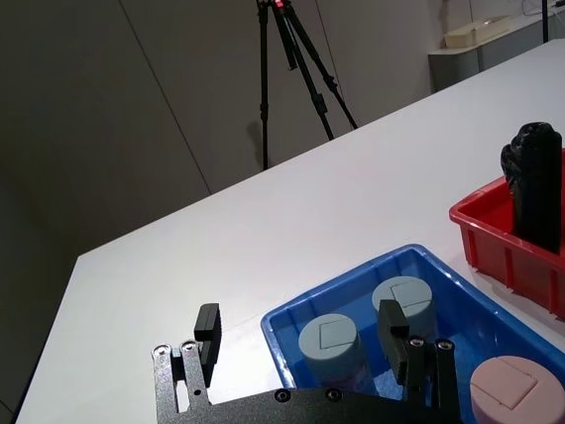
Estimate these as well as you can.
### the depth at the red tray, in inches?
13.2 inches, roughly.

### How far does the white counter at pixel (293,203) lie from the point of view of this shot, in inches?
28.0 inches from the camera.

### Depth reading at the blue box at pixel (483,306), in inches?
11.8 inches, roughly.

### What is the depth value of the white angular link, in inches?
I can't tell, because I don't see any white angular link.

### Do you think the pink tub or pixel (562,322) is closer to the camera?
The pink tub is nearer the lens.

